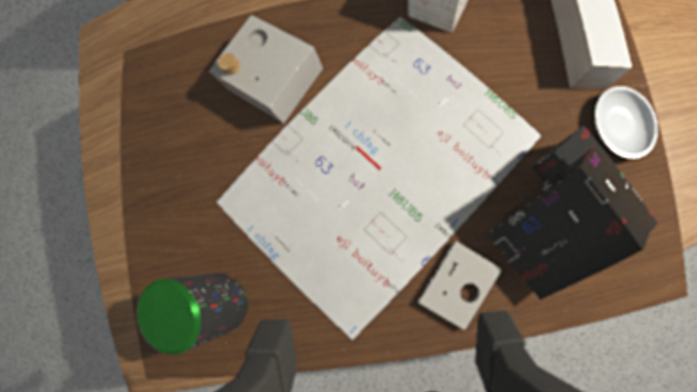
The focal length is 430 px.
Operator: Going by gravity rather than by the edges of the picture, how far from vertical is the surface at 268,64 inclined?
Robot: 90°.
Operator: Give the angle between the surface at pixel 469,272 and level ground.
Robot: 0°.
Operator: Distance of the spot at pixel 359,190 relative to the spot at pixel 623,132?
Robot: 31.0 cm.
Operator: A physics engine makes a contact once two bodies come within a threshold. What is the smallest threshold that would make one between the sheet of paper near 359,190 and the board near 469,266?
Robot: 0.7 cm.
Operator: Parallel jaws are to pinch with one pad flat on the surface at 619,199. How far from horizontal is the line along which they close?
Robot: 55°.
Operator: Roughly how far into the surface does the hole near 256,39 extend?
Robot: 0.8 cm.
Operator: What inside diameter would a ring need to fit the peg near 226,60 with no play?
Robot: 1.8 cm.
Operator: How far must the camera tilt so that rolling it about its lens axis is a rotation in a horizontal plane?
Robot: 10°.
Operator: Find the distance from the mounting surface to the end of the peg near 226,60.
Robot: 1.6 cm.
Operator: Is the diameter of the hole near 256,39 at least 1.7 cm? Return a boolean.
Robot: True
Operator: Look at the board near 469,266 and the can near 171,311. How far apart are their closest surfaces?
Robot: 18.1 cm.
